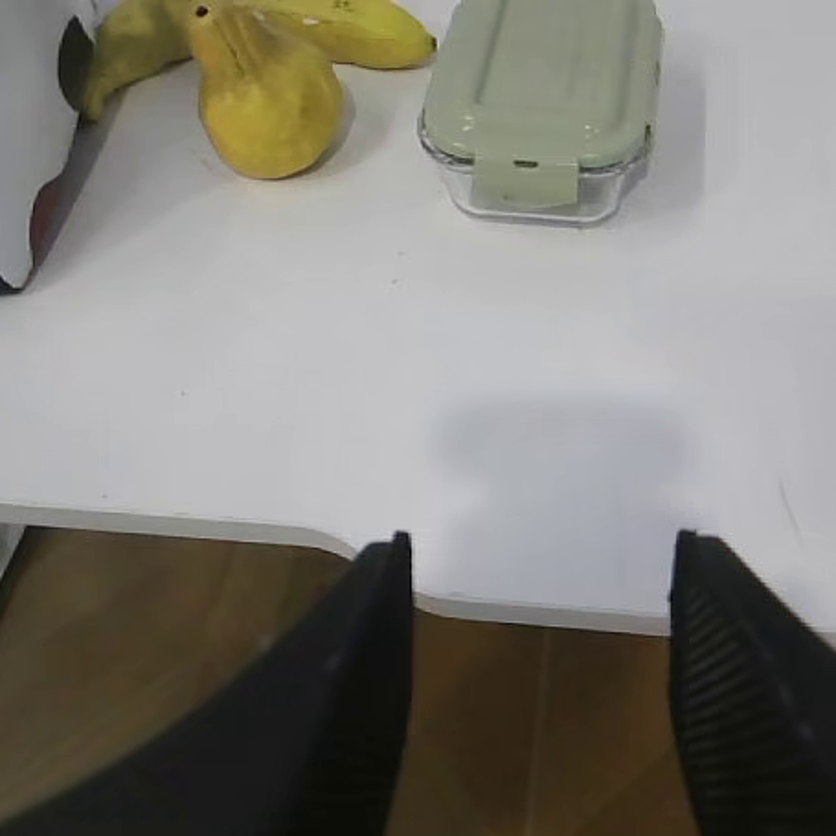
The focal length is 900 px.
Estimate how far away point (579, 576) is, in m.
0.33
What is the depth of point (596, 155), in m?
0.39
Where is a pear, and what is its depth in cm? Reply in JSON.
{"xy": [271, 90], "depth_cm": 42.2}
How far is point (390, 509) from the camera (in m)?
0.35
